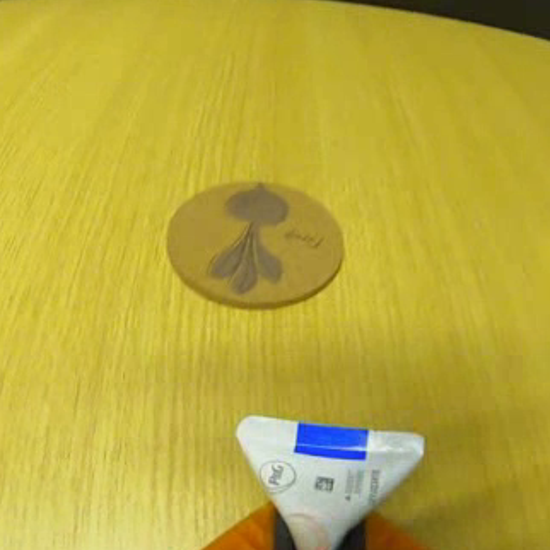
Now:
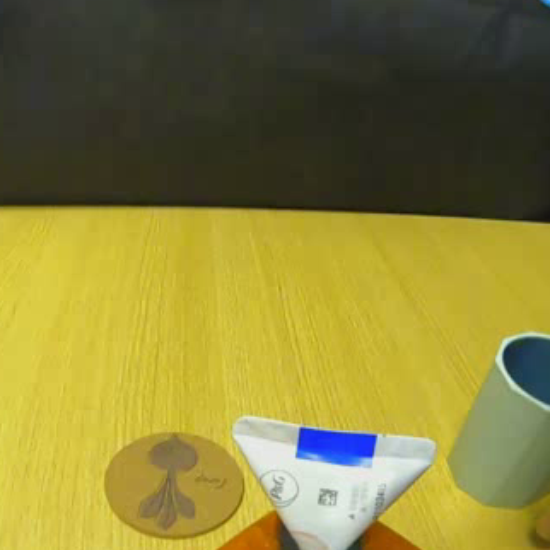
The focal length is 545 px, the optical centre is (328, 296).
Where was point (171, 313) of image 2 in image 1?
[261, 77]
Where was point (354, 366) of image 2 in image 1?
[468, 148]
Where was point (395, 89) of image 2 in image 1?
out of view
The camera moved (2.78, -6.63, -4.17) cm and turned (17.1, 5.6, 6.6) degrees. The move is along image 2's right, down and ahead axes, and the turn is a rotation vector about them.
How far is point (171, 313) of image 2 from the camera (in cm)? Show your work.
In image 1: (261, 77)
Lens distortion: too large to triangulate
Estimated depth ≈ 40.0 cm
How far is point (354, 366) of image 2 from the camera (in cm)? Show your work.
In image 1: (468, 148)
Lens distortion: too large to triangulate
Estimated depth ≈ 37.3 cm
